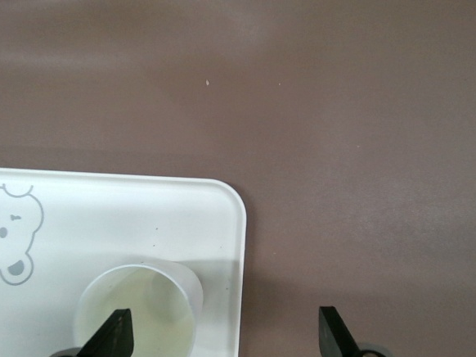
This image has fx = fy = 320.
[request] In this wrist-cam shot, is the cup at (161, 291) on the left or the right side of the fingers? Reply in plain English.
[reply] Left!
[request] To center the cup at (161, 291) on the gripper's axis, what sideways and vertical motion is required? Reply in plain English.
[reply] You'd move 0.062 m left and 0.033 m down.
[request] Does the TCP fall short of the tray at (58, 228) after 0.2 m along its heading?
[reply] Nope
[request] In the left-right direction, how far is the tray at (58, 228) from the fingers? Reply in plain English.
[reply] 0.156 m left, approximately.
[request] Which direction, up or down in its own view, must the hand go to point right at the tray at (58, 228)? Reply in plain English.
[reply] It's up.
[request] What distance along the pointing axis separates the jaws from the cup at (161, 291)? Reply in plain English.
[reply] 0.107 m from the fingertips.
